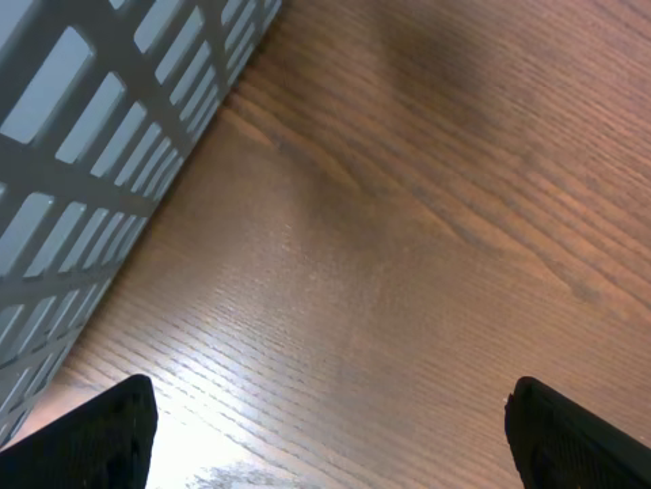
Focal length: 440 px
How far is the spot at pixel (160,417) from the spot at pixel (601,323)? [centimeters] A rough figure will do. 30
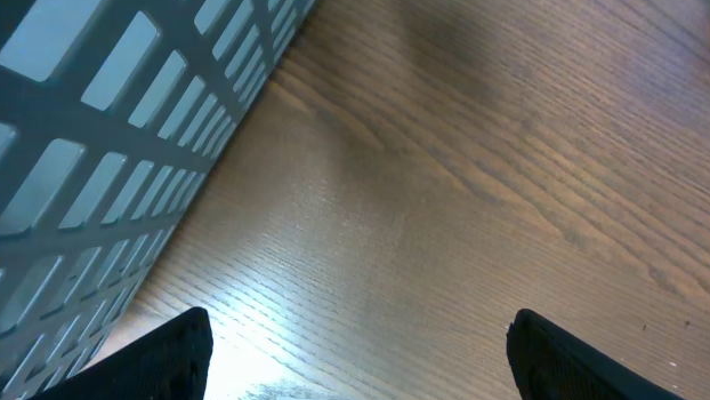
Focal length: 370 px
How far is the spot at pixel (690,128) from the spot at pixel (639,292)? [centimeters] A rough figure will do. 15
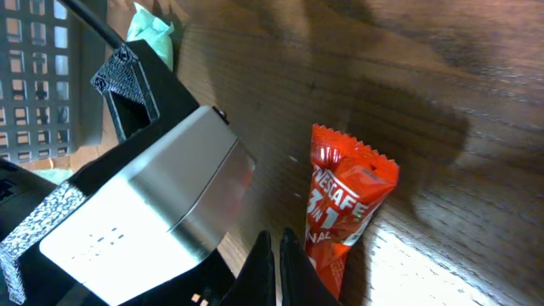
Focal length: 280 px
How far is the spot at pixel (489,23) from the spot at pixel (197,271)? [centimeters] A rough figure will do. 13
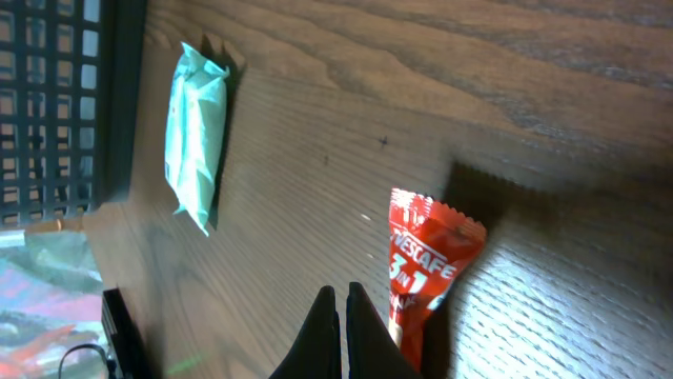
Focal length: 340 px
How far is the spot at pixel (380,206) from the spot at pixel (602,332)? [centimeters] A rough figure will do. 9
